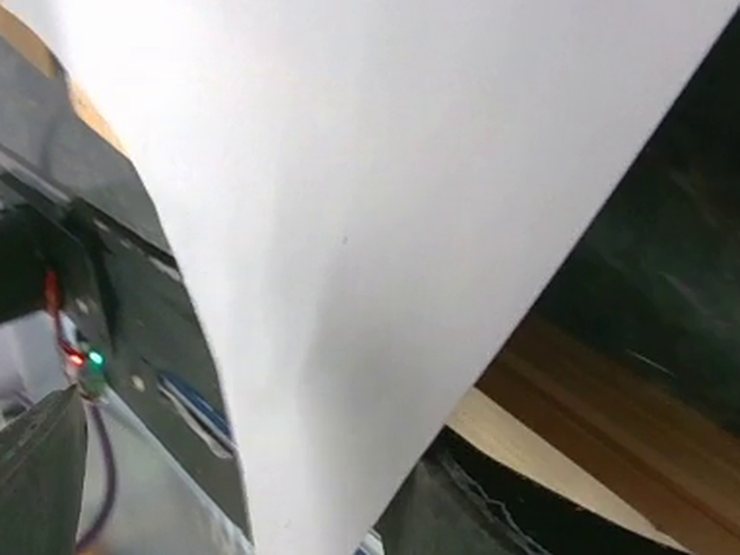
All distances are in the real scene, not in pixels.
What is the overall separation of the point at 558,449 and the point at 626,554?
0.220 ft

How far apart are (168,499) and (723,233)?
37.9cm

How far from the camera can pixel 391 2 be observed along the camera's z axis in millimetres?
167

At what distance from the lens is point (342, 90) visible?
0.610 ft

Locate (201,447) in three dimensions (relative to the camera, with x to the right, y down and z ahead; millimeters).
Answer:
(-76, 76, 367)

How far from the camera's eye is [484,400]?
0.521ft

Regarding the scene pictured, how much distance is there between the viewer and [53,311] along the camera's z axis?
46.9 centimetres

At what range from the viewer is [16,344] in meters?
0.772

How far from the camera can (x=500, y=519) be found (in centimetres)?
9.0

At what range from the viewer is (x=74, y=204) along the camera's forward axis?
1.385ft

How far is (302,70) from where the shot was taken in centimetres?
19.8

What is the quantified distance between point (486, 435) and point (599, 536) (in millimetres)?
77

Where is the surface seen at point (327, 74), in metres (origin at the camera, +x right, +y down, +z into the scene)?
(-0.010, -0.045, 0.189)

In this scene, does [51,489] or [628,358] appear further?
[628,358]

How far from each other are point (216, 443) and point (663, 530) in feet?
0.791

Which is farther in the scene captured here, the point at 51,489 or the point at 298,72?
the point at 298,72

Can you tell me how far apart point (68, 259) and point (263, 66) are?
264 millimetres

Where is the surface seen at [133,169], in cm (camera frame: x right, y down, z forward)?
(-9.7, -4.4, 33.4)

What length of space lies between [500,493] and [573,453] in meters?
0.052

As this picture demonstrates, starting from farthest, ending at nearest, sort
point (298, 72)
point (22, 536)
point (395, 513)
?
point (298, 72) → point (395, 513) → point (22, 536)

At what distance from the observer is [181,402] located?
0.366 metres

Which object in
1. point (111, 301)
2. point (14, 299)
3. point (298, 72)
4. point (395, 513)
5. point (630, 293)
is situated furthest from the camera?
point (14, 299)

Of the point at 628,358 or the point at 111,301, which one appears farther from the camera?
the point at 111,301
